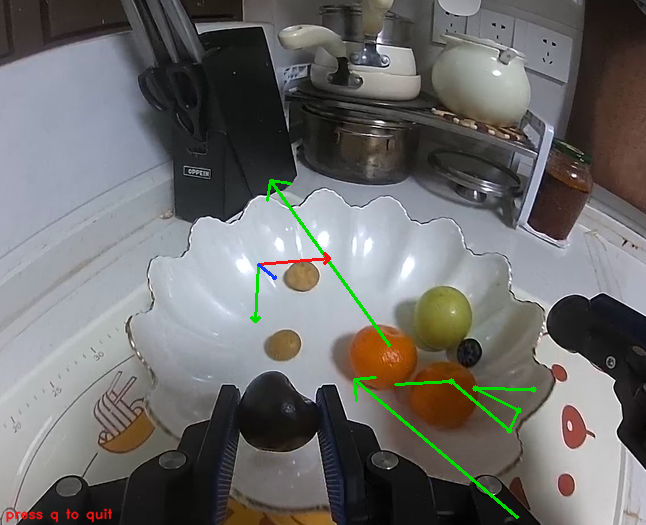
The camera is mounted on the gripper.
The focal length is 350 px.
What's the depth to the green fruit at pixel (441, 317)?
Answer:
I'd say 0.245 m.
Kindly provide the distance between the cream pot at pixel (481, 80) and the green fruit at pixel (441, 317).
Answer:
Estimated: 0.367 m.
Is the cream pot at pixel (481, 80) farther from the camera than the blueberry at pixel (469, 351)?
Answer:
Yes.
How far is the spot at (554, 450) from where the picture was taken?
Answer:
Roughly 0.201 m.
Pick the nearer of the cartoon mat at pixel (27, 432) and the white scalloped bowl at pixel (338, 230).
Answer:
The cartoon mat is closest.
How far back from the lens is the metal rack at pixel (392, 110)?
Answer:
The depth is 0.451 m.
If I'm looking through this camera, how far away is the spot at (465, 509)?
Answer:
0.060 m from the camera.
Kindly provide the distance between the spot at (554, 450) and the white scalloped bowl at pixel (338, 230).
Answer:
0.274 m
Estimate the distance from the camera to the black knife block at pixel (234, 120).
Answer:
It's 0.340 m away.
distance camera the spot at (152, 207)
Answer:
0.405 m, roughly.
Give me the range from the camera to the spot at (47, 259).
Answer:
It's 0.285 m away.
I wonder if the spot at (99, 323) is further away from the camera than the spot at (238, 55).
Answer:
No.
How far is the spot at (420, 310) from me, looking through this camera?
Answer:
That's 0.256 m.
